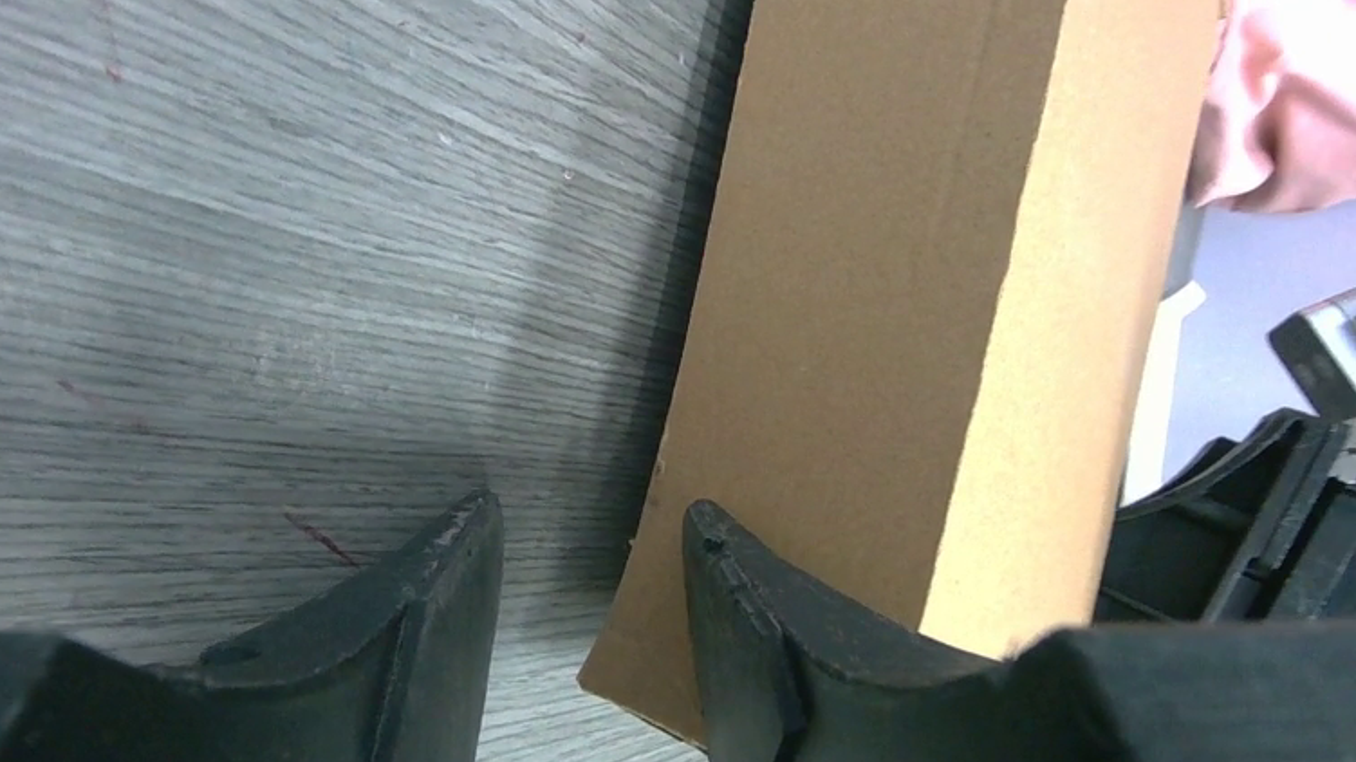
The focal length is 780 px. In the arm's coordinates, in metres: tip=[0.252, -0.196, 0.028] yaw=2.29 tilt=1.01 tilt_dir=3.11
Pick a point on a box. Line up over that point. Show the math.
Box: pixel (963, 116)
Spot straight below the gripper: (534, 496)
Error right in the picture ≈ 0.049 m
Error up in the picture ≈ 0.073 m
Picture right, in the arm's axes = (cos(yaw), sin(yaw)) = (cos(2.29), sin(2.29)) = (-0.659, 0.752)
Picture up, in the arm's axes = (-sin(yaw), cos(yaw)) = (-0.752, -0.659)
Move = error right × picture right + error up × picture up = 0.049 × (-0.659, 0.752) + 0.073 × (-0.752, -0.659) = (-0.087, -0.011) m
New position = tip + move = (0.252, -0.196) + (-0.087, -0.011) = (0.165, -0.207) m
Length of the move = √((-0.087)² + (-0.011)²) = 0.088 m
Lined up before moving (within 0.02 m)? 0.088 ≥ 0.02, so no
